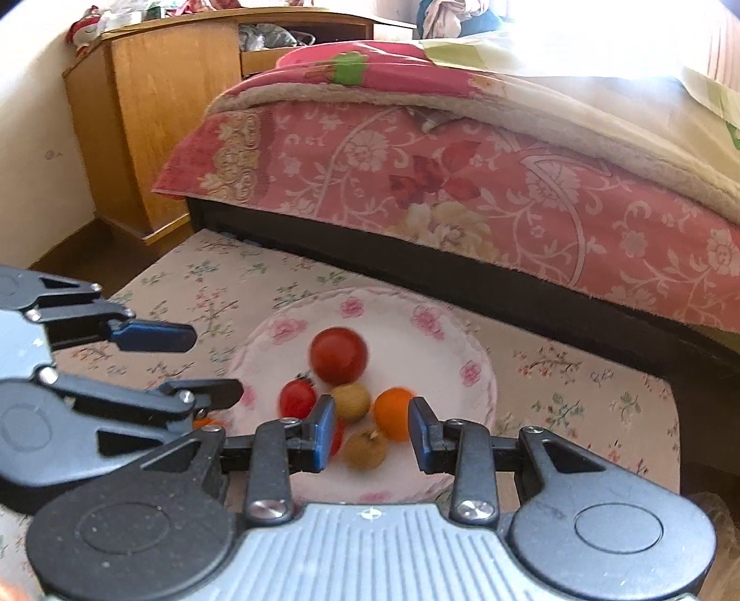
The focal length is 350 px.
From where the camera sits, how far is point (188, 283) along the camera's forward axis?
0.356 m

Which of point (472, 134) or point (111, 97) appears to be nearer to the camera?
point (472, 134)

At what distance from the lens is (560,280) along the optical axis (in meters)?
0.258

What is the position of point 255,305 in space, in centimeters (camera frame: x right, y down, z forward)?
(-11.1, 0.4, 32.9)

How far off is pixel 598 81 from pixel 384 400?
1.035 ft

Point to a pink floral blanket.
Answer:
[510,183]

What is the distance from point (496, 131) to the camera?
0.248 meters

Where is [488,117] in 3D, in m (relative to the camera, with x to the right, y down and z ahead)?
(0.093, -0.147, 0.242)

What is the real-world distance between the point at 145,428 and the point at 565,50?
410mm

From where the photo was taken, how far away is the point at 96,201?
847mm

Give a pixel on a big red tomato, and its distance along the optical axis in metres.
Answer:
(339, 356), 0.232 metres

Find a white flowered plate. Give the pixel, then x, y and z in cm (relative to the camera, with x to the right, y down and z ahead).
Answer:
[443,340], at (5.6, 3.0, 26.4)

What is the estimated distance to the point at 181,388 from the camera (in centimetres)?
14.4

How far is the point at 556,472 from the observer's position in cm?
6.2

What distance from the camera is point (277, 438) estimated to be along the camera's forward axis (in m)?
0.084

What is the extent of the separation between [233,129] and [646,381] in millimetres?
506

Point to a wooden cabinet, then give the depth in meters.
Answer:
(154, 122), 0.609 meters

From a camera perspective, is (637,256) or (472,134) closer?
(637,256)

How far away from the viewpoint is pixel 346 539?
48 mm

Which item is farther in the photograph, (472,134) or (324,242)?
(324,242)

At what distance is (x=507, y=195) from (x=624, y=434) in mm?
211
